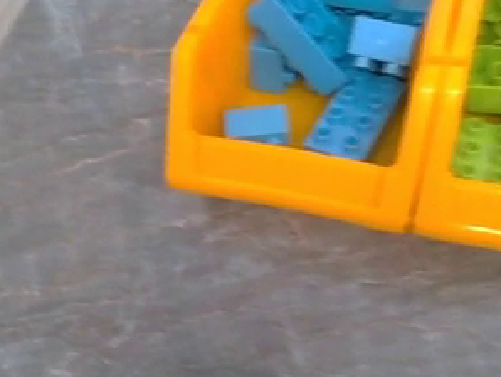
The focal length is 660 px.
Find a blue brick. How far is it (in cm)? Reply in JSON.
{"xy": [293, 19], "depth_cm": 34.5}
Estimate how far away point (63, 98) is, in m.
0.41
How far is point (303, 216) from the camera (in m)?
0.35
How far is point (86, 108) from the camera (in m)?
0.41
